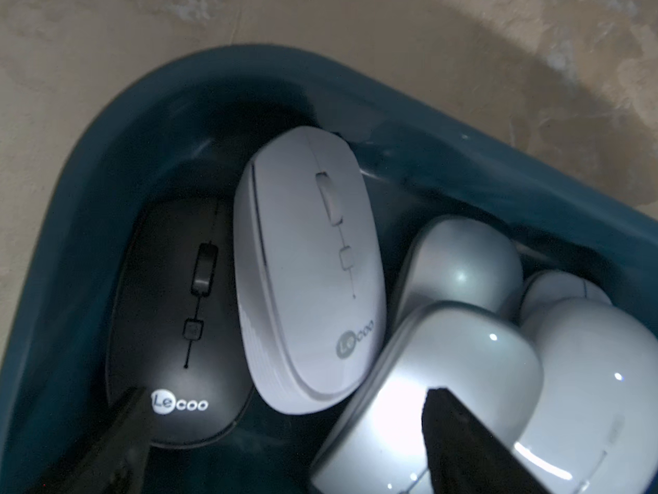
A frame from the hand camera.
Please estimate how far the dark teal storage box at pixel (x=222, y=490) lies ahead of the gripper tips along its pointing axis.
0.020 meters
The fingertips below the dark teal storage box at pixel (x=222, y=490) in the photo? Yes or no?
no
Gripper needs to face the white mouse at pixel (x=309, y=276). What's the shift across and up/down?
right 0.006 meters; up 0.021 meters
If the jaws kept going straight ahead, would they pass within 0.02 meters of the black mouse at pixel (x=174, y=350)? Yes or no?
no
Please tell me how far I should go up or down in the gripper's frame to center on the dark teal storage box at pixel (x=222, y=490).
down 0.080 meters
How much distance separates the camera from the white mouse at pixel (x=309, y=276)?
0.107 meters
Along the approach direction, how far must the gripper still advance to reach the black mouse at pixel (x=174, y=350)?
0.025 meters
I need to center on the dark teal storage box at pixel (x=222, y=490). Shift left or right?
left
